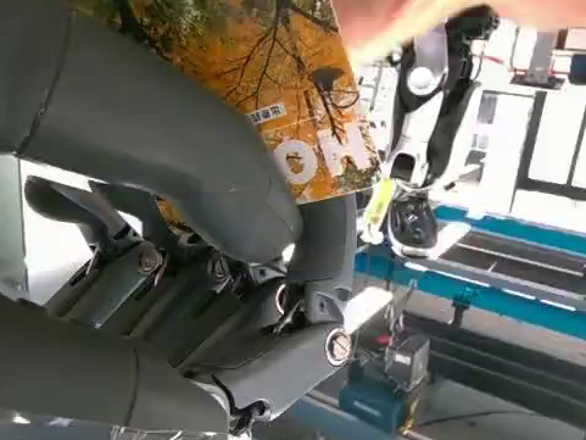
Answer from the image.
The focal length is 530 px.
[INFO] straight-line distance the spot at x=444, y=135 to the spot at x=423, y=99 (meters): 0.17
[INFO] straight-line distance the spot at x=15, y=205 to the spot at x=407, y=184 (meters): 2.50
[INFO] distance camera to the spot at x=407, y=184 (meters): 1.77
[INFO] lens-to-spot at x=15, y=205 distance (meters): 3.19
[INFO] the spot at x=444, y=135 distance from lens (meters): 1.72
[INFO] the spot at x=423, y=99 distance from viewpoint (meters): 1.61
